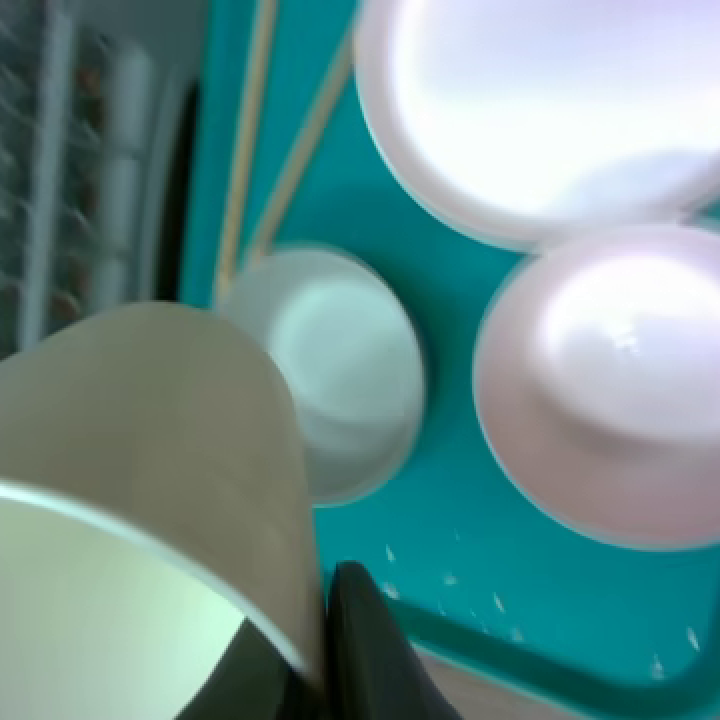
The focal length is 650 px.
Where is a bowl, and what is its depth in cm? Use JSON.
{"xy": [659, 393], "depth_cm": 26.5}
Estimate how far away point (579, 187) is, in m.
0.276
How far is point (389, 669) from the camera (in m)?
0.062
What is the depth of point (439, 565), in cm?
32.5
